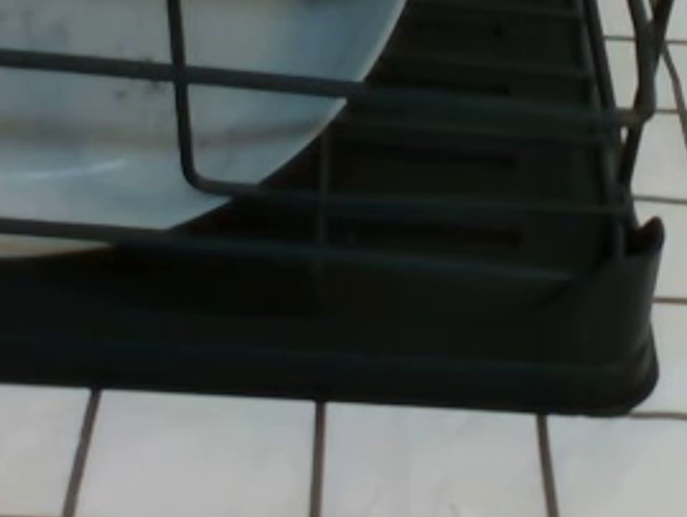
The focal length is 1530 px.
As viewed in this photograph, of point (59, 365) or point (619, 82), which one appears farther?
point (619, 82)

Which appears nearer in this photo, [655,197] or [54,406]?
[54,406]

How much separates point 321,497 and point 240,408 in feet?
0.101

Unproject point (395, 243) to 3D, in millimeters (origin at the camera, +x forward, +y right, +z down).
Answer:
(364, 12, -4)

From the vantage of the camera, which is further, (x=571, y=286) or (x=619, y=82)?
(x=619, y=82)

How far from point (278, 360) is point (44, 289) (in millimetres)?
56

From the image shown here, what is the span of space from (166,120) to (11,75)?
37 mm

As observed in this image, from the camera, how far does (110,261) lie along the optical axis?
1.168 ft

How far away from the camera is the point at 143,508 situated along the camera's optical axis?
0.321m

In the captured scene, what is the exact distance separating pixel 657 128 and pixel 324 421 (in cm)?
15.9

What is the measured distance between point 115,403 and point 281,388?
0.037 metres

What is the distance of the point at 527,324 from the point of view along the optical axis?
1.143ft

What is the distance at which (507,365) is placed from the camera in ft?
1.131

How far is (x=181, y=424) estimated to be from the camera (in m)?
0.339

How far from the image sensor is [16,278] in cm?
35.1

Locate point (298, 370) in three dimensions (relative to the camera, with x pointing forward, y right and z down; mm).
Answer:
(346, -10, 25)

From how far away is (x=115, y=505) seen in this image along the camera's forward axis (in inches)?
12.63

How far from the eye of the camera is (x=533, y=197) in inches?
14.99

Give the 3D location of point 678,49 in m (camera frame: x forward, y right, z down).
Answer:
(0.479, 0.105, -0.065)

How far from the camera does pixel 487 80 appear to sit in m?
0.425
